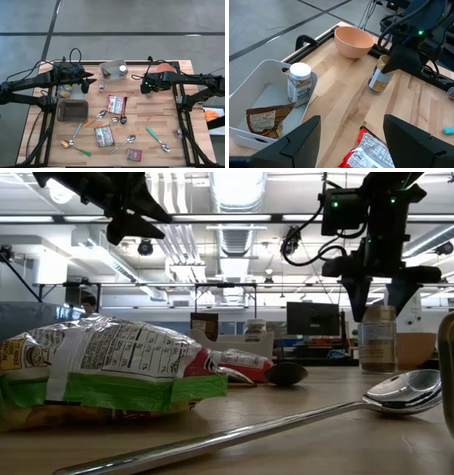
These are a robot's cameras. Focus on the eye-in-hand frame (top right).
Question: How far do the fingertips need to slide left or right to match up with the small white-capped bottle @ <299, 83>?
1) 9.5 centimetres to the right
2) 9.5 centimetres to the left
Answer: 2) 9.5 centimetres to the left

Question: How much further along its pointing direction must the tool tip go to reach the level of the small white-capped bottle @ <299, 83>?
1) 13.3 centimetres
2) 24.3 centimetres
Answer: 2) 24.3 centimetres

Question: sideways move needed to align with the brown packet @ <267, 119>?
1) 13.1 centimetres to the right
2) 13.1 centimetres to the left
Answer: 2) 13.1 centimetres to the left

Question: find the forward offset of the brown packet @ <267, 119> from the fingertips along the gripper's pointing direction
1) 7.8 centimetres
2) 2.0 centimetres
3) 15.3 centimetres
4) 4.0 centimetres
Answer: 3) 15.3 centimetres

